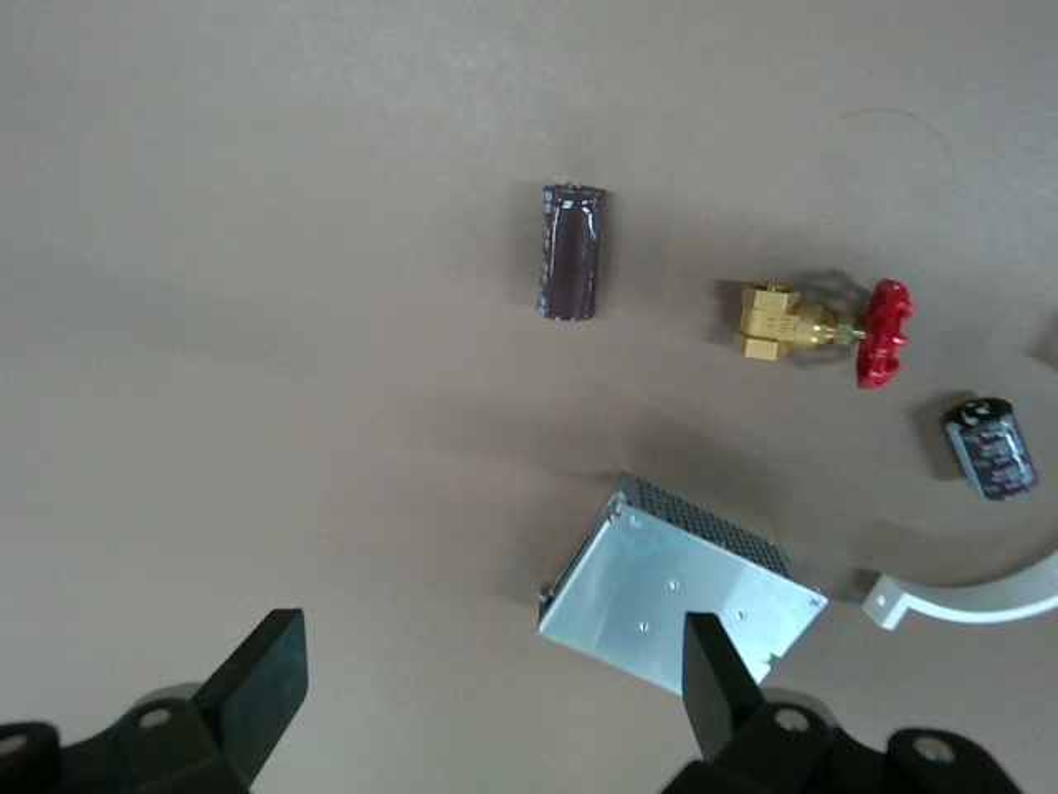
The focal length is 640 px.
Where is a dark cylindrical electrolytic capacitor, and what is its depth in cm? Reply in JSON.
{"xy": [572, 250], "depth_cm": 30.1}
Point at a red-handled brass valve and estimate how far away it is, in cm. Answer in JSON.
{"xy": [822, 328], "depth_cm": 30.4}
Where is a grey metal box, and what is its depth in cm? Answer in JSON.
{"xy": [683, 581], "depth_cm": 34.7}
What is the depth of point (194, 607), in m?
0.418
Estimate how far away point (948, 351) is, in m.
0.332
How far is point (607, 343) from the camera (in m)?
0.341
